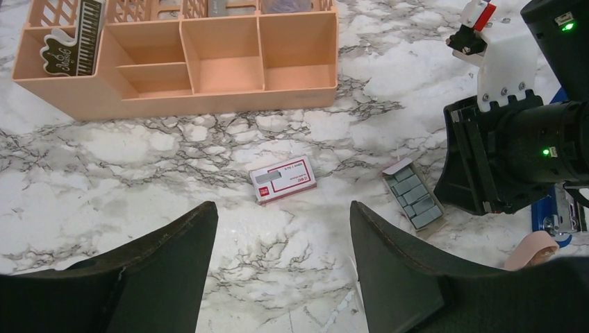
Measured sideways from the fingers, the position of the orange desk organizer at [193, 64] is 10.8 centimetres to the left.
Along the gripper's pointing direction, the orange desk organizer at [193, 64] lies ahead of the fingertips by 22.7 centimetres.
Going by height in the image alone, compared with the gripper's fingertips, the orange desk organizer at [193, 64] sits higher.
